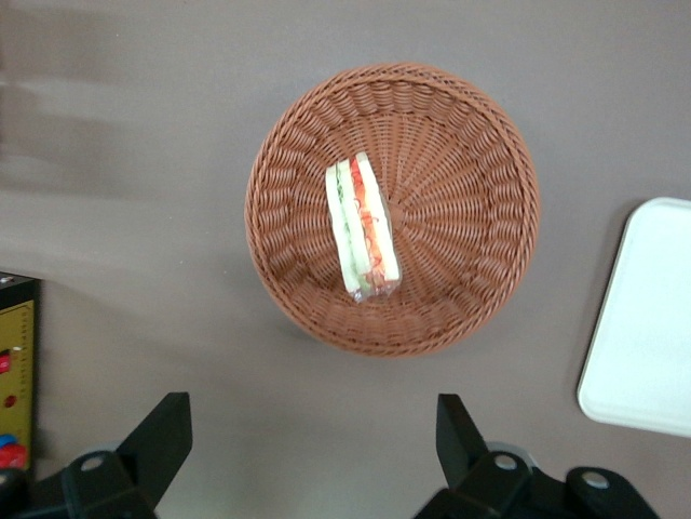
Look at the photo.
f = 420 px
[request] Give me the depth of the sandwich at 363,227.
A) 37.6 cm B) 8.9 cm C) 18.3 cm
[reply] A
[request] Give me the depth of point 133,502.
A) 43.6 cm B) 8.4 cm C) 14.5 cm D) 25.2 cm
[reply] B
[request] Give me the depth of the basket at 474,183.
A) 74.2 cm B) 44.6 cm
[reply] B
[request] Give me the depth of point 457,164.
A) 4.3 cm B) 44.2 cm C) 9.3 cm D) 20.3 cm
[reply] B
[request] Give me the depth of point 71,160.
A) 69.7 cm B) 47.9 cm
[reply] B
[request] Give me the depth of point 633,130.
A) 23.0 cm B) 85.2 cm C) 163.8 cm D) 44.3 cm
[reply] D
